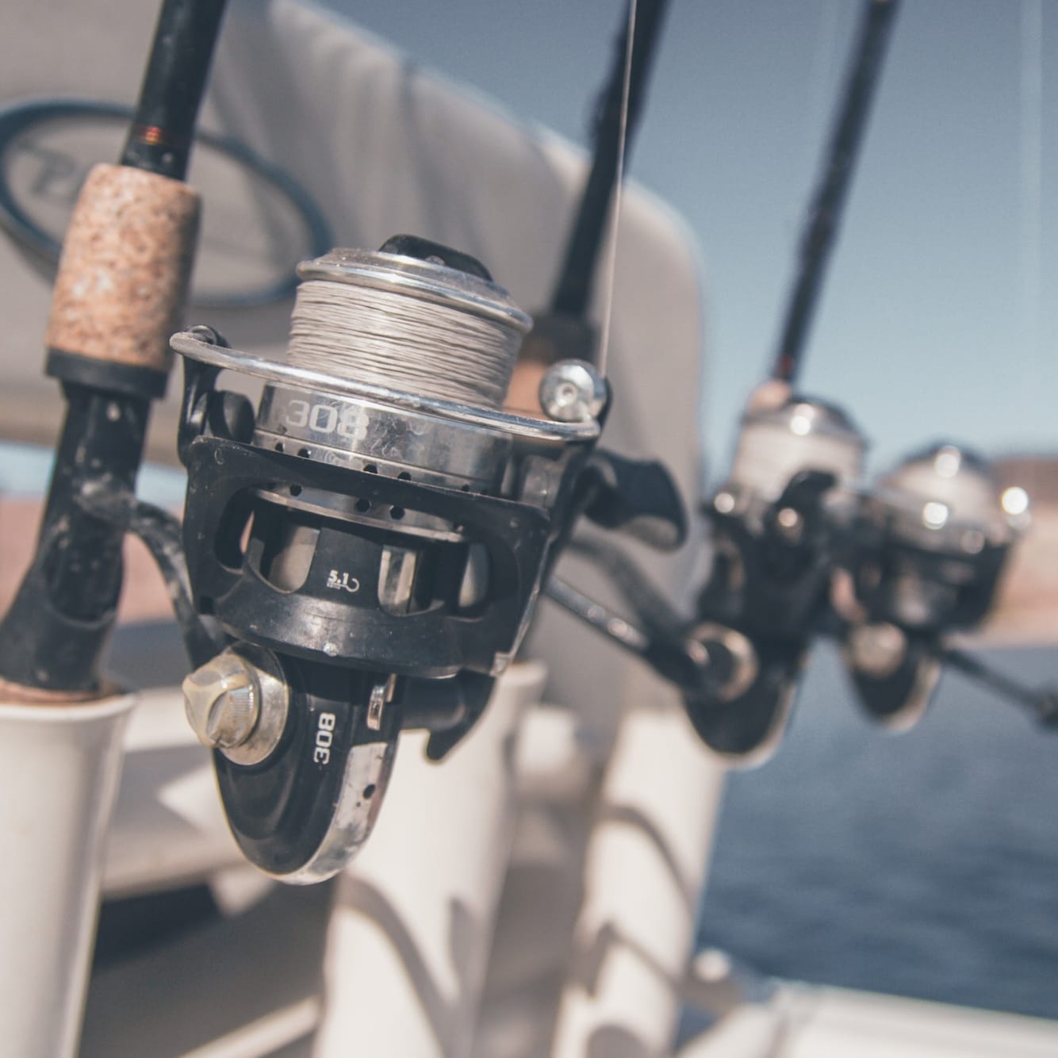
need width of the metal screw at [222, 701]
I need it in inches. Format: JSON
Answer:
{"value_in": 0.7}
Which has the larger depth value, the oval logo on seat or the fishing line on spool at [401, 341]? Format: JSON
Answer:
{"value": "oval logo on seat"}
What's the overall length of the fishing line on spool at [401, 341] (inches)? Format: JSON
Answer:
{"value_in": 1.7}
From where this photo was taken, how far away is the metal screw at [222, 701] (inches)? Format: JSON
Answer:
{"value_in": 12.9}
